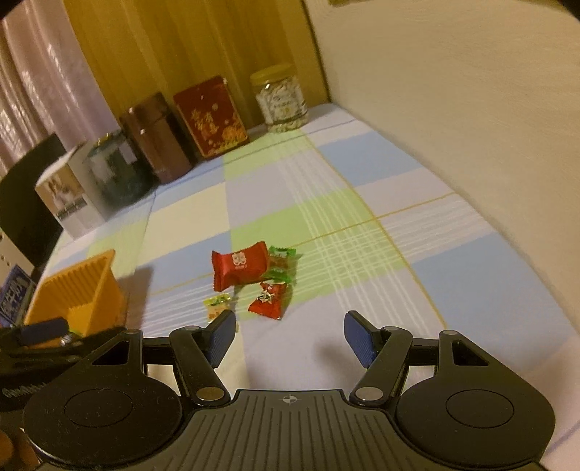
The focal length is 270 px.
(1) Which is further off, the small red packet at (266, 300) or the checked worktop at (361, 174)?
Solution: The checked worktop.
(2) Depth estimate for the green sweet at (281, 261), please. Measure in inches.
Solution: 11.1 in.
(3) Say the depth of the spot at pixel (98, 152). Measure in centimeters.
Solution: 45.1 cm.
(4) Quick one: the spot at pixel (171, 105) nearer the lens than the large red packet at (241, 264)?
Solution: No.
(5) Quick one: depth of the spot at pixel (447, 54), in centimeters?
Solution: 19.0 cm.
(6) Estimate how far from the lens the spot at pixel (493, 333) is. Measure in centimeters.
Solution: 17.3 cm.
